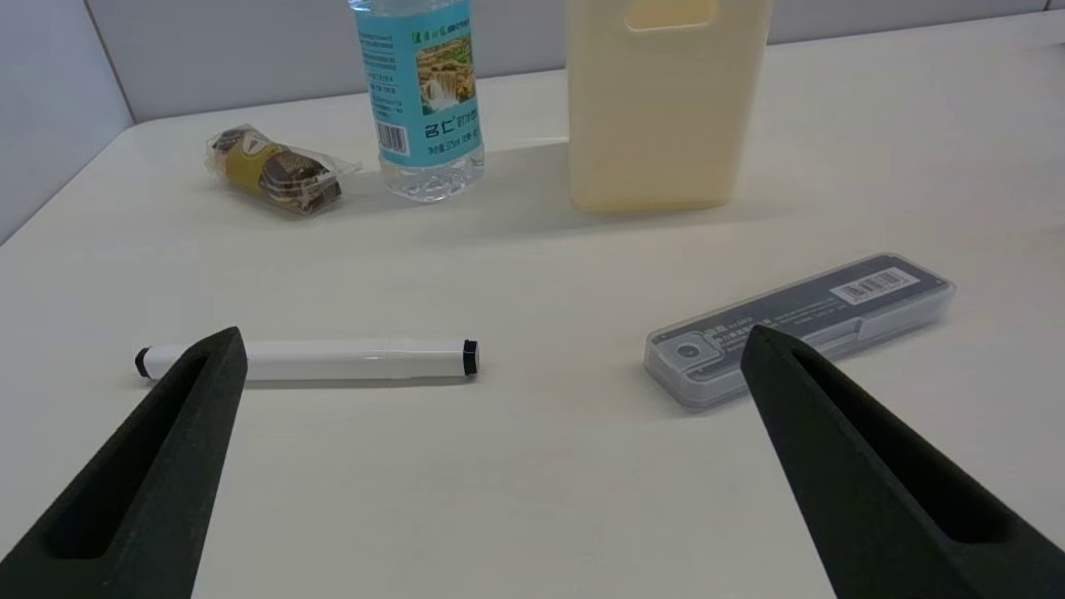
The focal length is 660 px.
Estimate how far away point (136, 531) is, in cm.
7.6
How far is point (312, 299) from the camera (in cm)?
34.0
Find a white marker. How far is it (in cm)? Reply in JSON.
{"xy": [306, 359], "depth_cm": 28.2}
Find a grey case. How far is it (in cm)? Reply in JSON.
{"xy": [800, 313], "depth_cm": 26.1}
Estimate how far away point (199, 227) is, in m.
0.424
